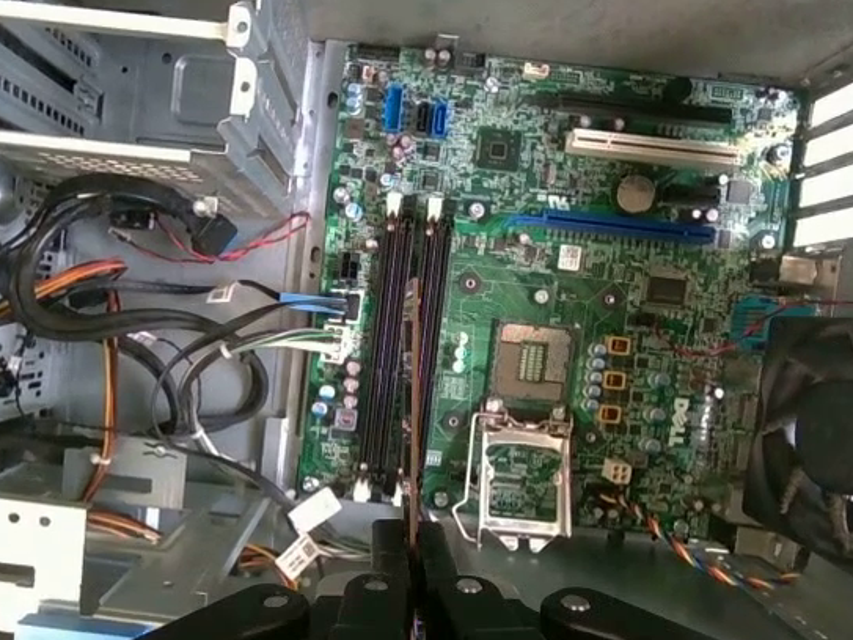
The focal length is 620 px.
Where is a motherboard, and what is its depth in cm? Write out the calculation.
Position in the image: (574, 225)
Edge pixels: (539, 535), (590, 68)
Apparent size = √((590 − 539)² + (535 − 68)²) = 470 px
True size ≈ 24.4 cm
Depth = focal length × true size / apparent size = 620 × 24.4 / 470 = 32.2 cm
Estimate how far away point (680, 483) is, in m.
0.33
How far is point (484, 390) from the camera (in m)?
0.33
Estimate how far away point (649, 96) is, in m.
0.32
